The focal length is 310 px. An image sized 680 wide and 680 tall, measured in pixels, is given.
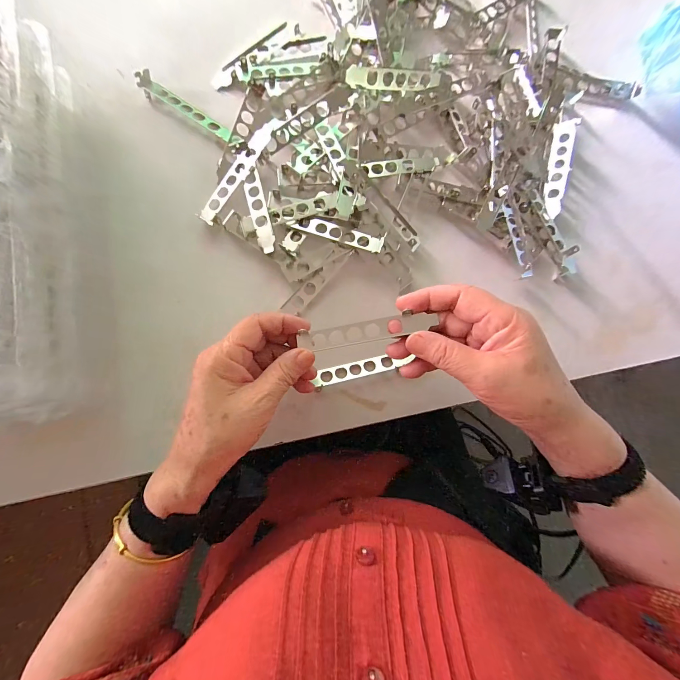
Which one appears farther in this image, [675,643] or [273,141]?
[273,141]

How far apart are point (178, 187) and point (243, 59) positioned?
0.517ft

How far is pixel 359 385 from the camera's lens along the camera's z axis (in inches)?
12.96

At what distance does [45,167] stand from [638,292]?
0.616 metres

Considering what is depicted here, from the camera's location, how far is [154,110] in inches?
13.30

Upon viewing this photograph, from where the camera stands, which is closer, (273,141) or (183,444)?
(183,444)

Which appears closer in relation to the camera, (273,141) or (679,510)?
(679,510)

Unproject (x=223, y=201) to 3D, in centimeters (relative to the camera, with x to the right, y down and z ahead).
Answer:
(-12.0, -14.4, 32.4)

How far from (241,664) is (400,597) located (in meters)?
0.097

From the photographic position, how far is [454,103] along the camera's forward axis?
0.363 metres

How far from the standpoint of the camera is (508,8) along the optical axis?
38.0cm

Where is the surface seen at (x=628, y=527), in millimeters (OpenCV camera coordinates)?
(229, 149, 248)

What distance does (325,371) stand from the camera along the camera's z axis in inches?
12.77

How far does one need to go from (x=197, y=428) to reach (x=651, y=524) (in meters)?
0.347

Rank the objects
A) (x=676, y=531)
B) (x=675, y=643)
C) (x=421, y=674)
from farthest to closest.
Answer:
(x=676, y=531), (x=675, y=643), (x=421, y=674)

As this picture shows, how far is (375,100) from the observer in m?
0.345

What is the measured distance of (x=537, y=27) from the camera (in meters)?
0.387

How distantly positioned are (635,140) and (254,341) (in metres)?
0.529

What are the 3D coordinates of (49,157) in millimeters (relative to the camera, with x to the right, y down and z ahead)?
(-248, -156, 267)

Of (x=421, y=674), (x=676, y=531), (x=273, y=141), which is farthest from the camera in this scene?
(x=273, y=141)

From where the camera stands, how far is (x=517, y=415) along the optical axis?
223 millimetres

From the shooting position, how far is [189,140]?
341 millimetres
